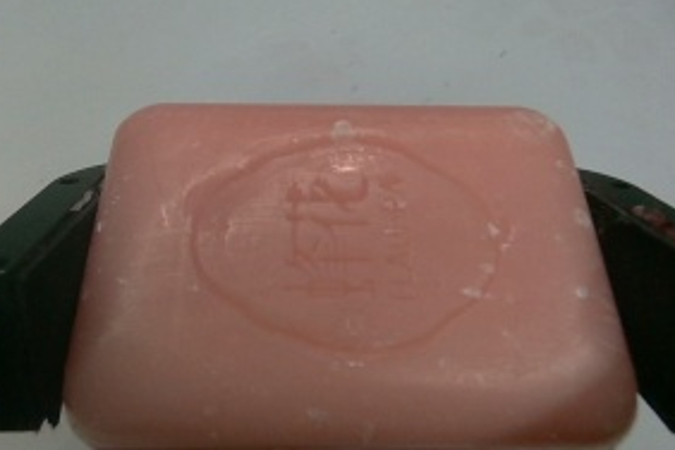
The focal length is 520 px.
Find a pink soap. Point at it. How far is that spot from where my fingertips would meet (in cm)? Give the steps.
Where the fingertips would meet: pixel (327, 197), depth ≈ 11.4 cm
Pink soap: pixel (348, 298), depth ≈ 6.8 cm
Forward = object depth - fingertip depth = 6.8 - 11.4 = -4.6 cm
Right of the fingertips ≈ -0.1 cm
Down from the fingertips ≈ 1.0 cm
Total distance = √(forward² + right² + down²) = √((-4.6)² + (-0.1)² + 1.0²) = 4.7 cm
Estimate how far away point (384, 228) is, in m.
0.07
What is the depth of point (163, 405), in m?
0.06
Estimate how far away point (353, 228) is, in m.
0.07
